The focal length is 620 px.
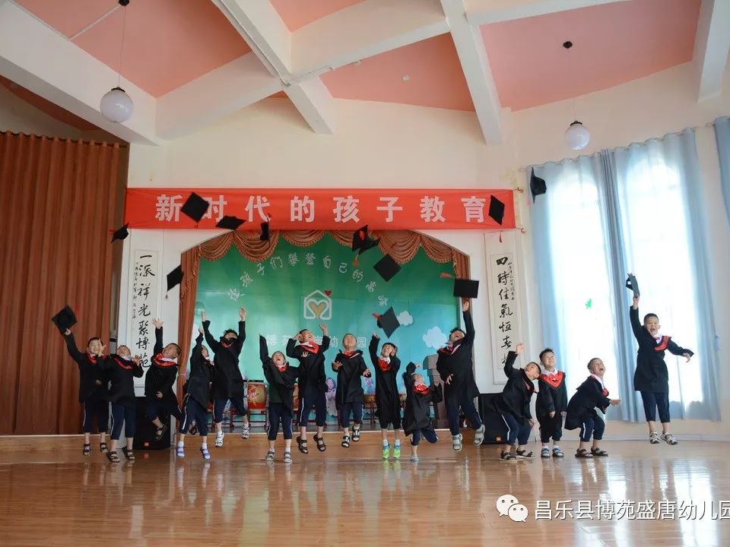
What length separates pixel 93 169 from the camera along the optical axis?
26.0ft

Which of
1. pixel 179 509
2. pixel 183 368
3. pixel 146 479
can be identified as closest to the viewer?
pixel 179 509

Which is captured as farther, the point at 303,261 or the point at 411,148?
the point at 303,261

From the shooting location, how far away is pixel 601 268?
7.51 metres

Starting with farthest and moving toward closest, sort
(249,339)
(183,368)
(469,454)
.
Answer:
(249,339) → (183,368) → (469,454)

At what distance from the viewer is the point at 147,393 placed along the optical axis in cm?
628

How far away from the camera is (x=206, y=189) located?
7.85 meters

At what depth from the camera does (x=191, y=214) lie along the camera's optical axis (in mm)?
7708

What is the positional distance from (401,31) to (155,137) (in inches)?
142

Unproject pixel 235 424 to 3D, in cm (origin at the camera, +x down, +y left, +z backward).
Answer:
(219, 189, -899)

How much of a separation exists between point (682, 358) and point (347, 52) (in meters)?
4.82

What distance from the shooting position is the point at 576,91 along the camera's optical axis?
7.90 m

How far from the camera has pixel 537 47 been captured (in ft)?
23.0

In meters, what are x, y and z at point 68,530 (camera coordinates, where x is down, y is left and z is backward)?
(1.14, 1.31, -2.72)

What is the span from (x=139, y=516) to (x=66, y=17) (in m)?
5.41

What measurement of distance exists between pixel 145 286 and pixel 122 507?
15.4ft

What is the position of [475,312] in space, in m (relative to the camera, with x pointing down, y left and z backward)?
(0.50, -1.40, -7.87)

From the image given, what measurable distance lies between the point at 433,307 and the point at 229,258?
129 inches

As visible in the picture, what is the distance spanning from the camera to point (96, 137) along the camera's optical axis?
895cm

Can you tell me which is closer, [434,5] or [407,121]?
[434,5]

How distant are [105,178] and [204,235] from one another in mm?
1498

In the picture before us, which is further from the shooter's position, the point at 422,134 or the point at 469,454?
the point at 422,134

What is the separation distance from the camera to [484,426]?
23.1ft
